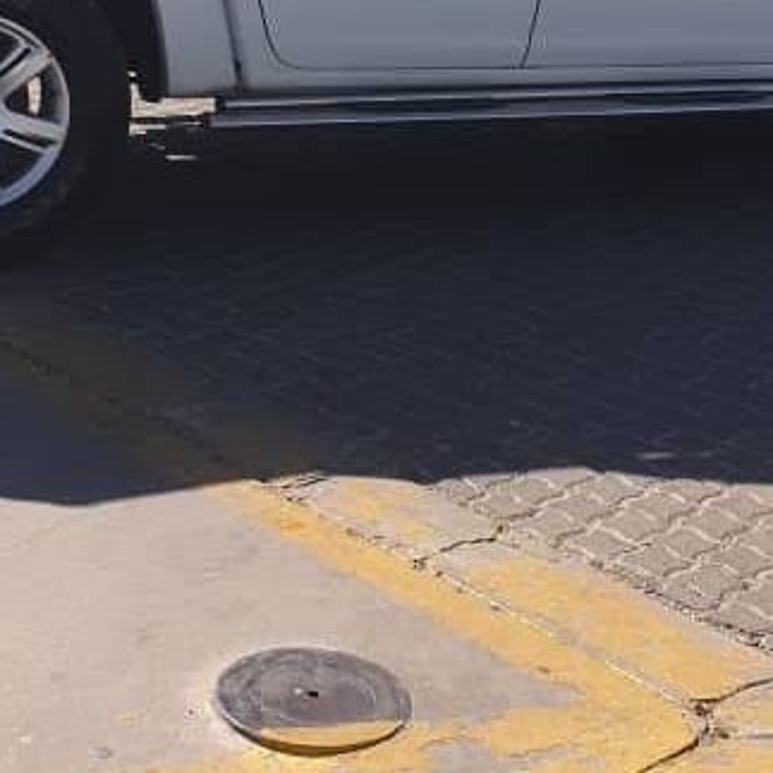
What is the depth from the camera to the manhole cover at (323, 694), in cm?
324.6
